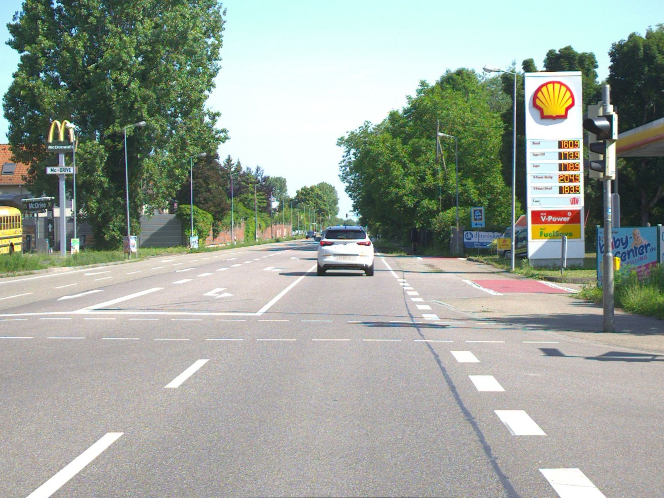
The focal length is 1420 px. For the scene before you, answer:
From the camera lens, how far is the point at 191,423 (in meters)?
11.1

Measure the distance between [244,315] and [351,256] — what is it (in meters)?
20.3

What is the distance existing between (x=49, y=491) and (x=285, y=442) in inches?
88.4

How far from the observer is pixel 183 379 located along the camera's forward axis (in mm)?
14234

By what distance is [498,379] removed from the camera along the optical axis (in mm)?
14575

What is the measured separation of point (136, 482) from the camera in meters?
8.54

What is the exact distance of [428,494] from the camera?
8179 mm

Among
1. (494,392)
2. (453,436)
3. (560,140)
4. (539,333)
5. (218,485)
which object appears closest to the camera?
(218,485)

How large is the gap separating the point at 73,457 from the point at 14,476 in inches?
29.9

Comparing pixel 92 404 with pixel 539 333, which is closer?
pixel 92 404

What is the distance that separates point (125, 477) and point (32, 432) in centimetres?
225

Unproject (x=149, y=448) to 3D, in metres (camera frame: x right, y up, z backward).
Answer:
(-1.26, -1.36, -9.79)

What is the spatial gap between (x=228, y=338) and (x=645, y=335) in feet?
20.2

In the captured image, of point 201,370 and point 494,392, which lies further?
point 201,370

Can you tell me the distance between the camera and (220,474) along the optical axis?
8875mm

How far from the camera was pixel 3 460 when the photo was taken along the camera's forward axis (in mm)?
9430

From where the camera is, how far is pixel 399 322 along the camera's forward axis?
75.9ft

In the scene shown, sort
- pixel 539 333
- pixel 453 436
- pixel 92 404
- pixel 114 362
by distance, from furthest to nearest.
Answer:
pixel 539 333, pixel 114 362, pixel 92 404, pixel 453 436

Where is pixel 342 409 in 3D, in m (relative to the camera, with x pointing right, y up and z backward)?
(0.09, -1.34, -11.94)

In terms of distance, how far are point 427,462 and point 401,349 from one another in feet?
28.5

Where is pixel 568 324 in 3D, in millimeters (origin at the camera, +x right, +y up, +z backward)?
(3822, -1213, -22954)

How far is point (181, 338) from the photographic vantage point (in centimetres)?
1950

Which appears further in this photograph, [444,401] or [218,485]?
[444,401]
